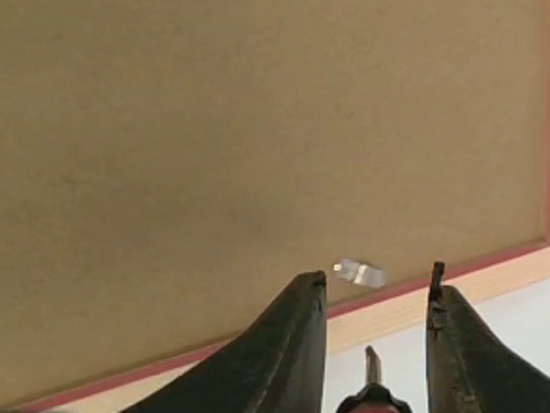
Depth estimate for pixel <265, 136>, please. In meters, please.
0.238 metres

Depth estimate for pixel <368, 412>, please. In meters, please.
0.109 metres

Depth estimate for pixel <173, 177>, please. In meters, please.
0.228 metres

Depth estimate for pixel <100, 327>, please. In meters, please.
0.227 metres

Depth estimate for pixel <254, 134>, please. In meters, please.
0.237 metres

